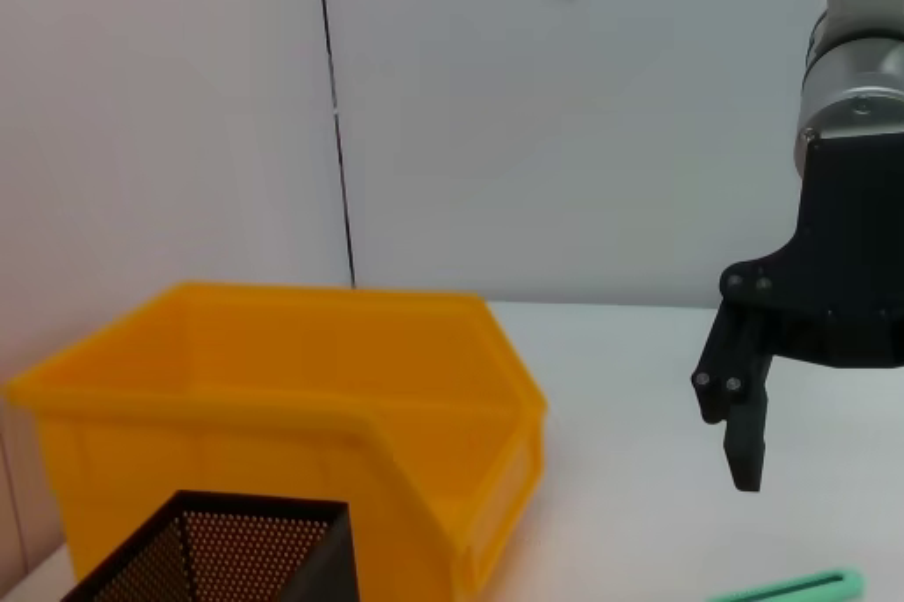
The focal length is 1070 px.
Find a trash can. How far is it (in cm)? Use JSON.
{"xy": [265, 418], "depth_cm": 46.0}
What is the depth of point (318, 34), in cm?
88.3
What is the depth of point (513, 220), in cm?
90.5
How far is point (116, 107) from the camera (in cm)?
63.2
